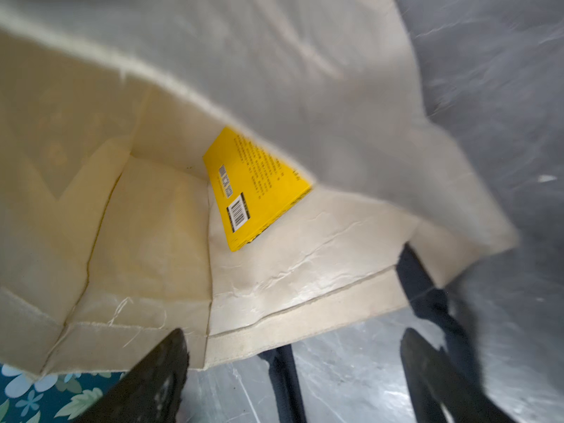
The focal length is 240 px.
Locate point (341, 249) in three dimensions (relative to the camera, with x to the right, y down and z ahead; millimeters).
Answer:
(51, 30, 204)

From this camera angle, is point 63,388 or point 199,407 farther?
point 63,388

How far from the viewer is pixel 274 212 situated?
0.801ft

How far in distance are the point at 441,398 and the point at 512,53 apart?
0.184 metres

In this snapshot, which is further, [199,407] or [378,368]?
[199,407]

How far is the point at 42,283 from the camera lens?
0.553 feet

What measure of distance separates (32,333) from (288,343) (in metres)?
0.179

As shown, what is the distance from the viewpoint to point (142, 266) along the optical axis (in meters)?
0.235

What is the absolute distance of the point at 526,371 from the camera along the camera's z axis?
0.121 meters

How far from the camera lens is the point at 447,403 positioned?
0.217 ft

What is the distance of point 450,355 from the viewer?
0.473 feet

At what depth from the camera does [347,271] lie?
19.8cm

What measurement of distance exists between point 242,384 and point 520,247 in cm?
29.4

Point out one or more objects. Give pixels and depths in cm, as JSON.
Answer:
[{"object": "barcode", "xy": [238, 212], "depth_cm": 27.2}]

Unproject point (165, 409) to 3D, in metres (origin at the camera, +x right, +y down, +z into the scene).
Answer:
(-0.043, 0.068, 0.090)

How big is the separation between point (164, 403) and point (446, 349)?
0.156 metres

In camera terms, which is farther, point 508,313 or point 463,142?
point 463,142

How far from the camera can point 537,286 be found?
0.121m
